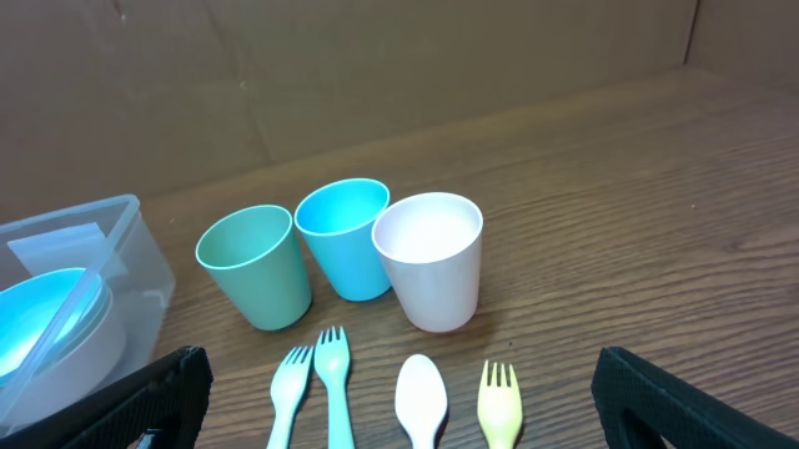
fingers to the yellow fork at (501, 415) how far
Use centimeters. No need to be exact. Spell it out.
seventeen centimetres
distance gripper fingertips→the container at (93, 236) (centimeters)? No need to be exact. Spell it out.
forty centimetres
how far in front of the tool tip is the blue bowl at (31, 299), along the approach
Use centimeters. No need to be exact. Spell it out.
twenty-one centimetres
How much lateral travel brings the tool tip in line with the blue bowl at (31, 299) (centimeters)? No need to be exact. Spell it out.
thirty-two centimetres left
